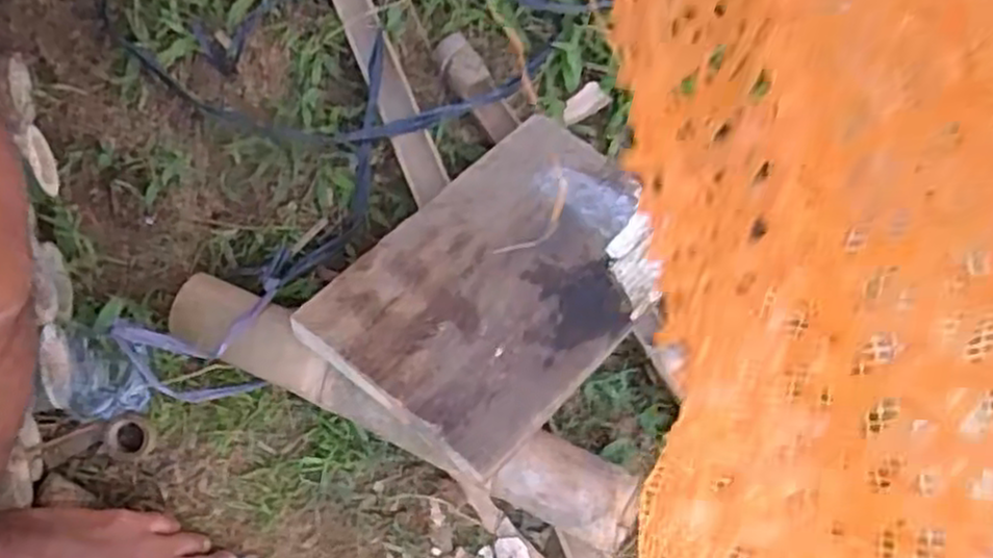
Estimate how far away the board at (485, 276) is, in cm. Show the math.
Opposite edges: (385, 404), (620, 169)
True size ≈ 24.9 cm
Apparent size = √((620 - 385)² + (404 - 169)²) = 332 px
Focal length ≈ 770 px
Depth = focal length · true size / apparent size = 770 · 24.9 / 332 = 57.8 cm
